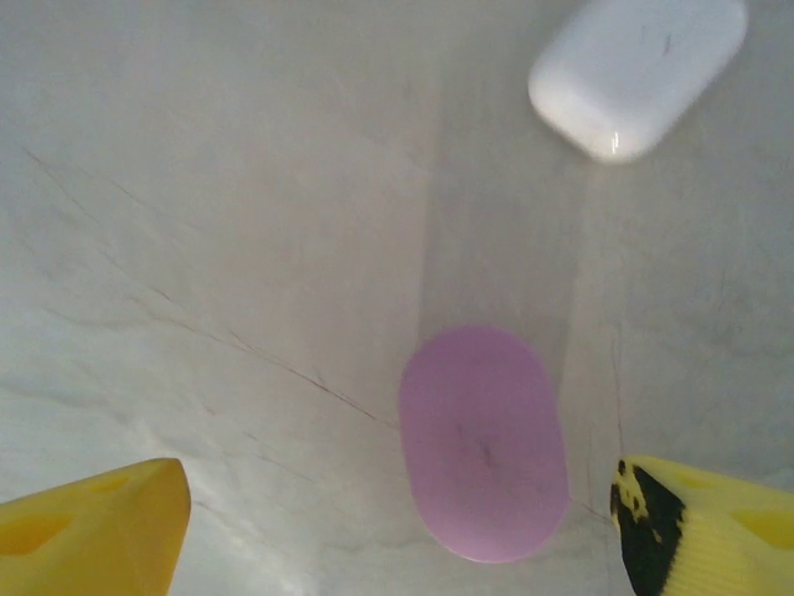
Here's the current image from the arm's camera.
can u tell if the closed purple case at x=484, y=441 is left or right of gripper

Right

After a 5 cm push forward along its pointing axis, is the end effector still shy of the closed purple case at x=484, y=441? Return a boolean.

False

